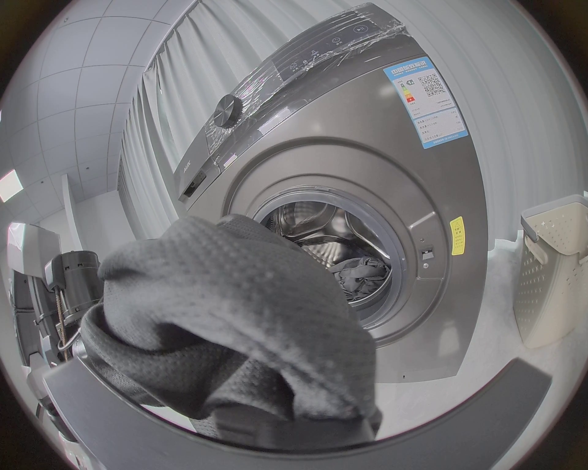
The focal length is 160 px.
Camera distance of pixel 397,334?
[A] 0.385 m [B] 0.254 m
[B] 0.254 m
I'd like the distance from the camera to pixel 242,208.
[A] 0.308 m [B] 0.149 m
[A] 0.308 m
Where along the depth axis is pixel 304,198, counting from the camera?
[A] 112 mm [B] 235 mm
[B] 235 mm
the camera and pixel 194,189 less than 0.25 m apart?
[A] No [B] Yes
[A] No
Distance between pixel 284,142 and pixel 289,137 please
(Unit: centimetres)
1.1 cm
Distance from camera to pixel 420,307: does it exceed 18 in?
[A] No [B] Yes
[A] No
